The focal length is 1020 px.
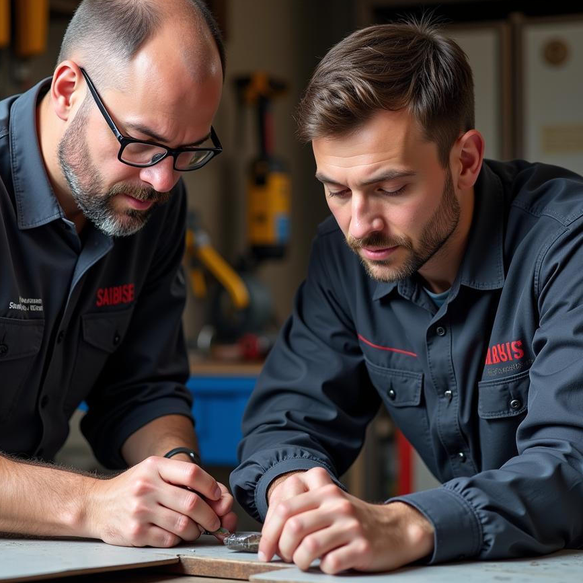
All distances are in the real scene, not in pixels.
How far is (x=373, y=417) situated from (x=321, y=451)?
220 mm

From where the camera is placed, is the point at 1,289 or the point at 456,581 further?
the point at 1,289

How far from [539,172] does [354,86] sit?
38cm

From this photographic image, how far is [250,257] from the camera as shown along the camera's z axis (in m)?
4.36

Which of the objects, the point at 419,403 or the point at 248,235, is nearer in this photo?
the point at 419,403

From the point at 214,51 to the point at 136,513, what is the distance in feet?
2.41

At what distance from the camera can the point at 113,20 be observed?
160 centimetres

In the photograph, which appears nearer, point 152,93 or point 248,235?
point 152,93

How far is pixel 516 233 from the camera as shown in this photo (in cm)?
155

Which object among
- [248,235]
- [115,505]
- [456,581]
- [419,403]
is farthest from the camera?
[248,235]

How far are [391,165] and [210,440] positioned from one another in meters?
2.06

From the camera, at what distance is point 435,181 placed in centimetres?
149

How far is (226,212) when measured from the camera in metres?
4.36

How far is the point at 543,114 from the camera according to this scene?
385 cm

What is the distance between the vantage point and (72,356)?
172 centimetres

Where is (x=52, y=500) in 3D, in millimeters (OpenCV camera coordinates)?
(-318, 278, 1347)

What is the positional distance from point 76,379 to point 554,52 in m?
2.66

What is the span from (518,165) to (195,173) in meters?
2.44

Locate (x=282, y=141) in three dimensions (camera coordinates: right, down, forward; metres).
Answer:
(-0.04, -0.71, 4.79)

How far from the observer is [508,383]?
1512 mm

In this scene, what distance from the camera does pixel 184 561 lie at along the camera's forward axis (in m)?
1.25

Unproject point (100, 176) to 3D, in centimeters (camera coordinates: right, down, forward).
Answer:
(-30, -18, 157)

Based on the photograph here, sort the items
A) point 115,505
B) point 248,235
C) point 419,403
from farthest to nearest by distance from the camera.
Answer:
point 248,235
point 419,403
point 115,505
